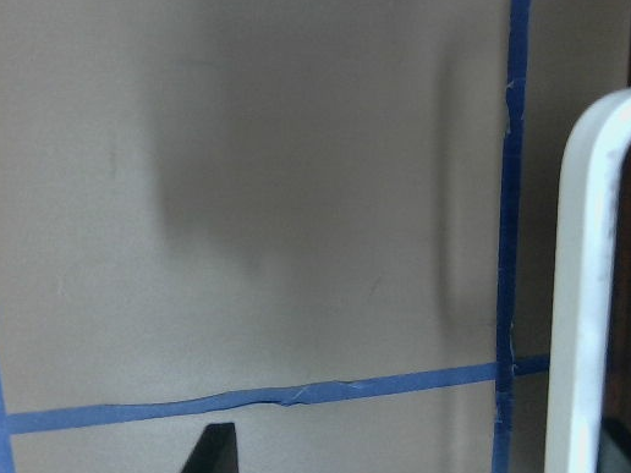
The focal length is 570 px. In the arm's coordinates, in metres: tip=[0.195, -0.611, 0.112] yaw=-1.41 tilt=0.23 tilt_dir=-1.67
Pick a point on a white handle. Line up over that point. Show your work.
White handle: pixel (586, 302)
Where the gripper would land: (335, 309)
Offset right in the image ≈ 0.053 m
Offset up in the image ≈ 0.034 m
Image right, in the arm's axes = (cos(yaw), sin(yaw)) = (cos(-1.41), sin(-1.41)) = (0.160, -0.987)
Image up, in the arm's axes = (-sin(yaw), cos(yaw)) = (0.987, 0.160)
Move = offset right * image right + offset up * image up = 0.053 * (0.160, -0.987) + 0.034 * (0.987, 0.160) = (0.042, -0.047) m
New position = tip + move = (0.195, -0.611) + (0.042, -0.047) = (0.237, -0.658) m
Distance to move = sqrt(0.042^2 + (-0.047)^2) = 0.063 m
Lined up to begin with (within 0.02 m)? 0.063 >= 0.02, so no
